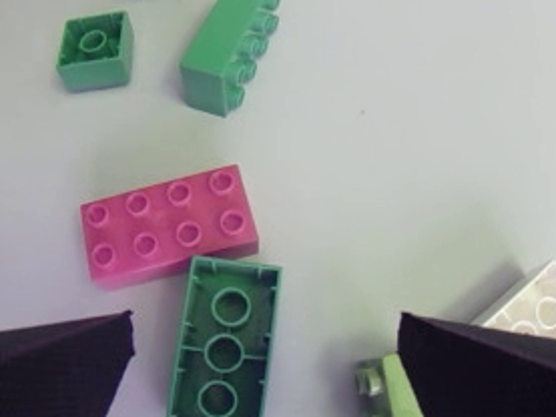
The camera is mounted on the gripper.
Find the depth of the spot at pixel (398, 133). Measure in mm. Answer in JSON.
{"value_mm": 201}
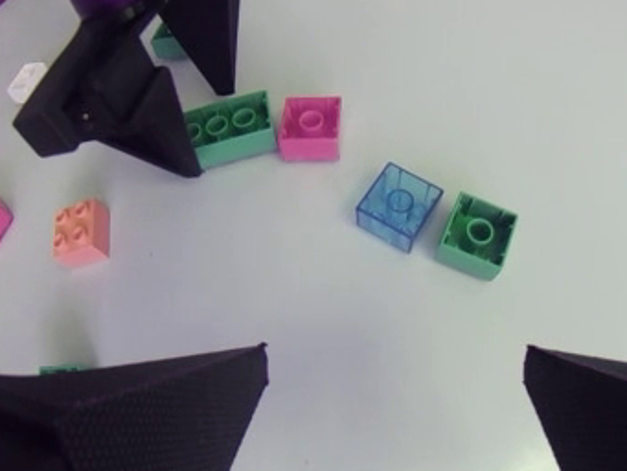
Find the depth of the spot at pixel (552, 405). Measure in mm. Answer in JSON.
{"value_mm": 84}
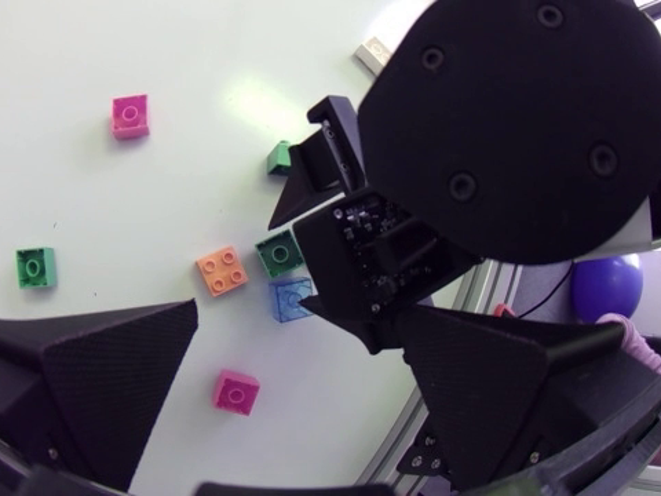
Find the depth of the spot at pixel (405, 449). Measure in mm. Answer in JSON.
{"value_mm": 298}
